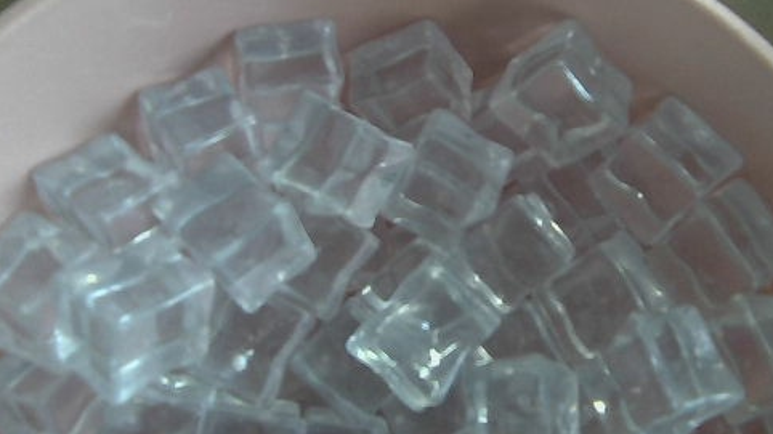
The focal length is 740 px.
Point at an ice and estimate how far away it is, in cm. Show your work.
Location: (406, 74)
Edge pixels: (350, 99), (466, 62)
Apparent size = sqrt((466 - 350)^2 + (99 - 62)^2) = 122 px
True size ≈ 2.9 cm
Distance from the camera = focal length * true size / apparent size = 740 * 2.9 / 122 = 17.6 cm
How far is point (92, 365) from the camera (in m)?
0.149
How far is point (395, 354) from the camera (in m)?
0.162
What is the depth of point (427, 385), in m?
0.162
